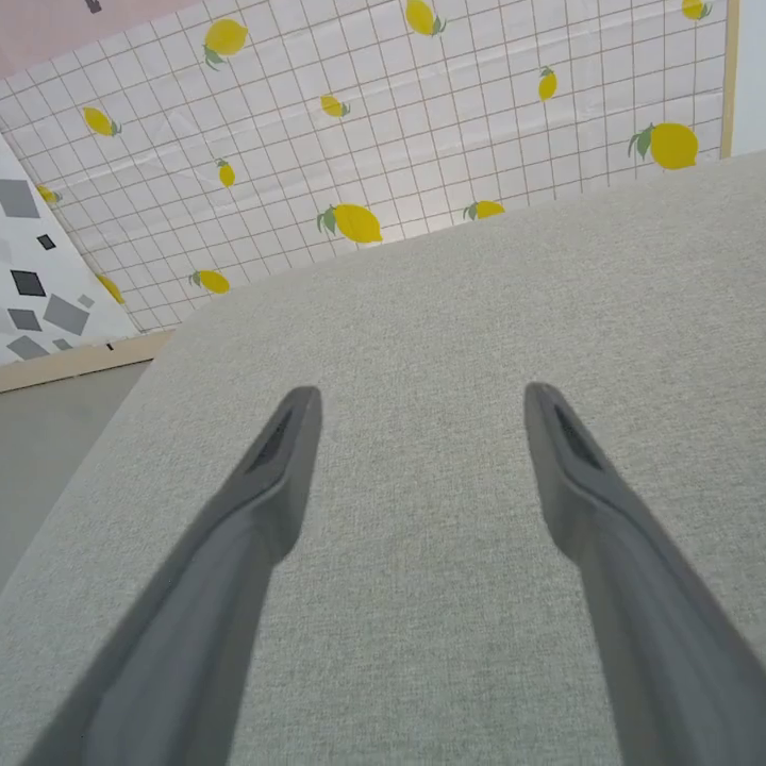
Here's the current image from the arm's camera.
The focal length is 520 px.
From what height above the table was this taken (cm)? 21.6
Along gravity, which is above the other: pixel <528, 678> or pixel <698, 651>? pixel <698, 651>
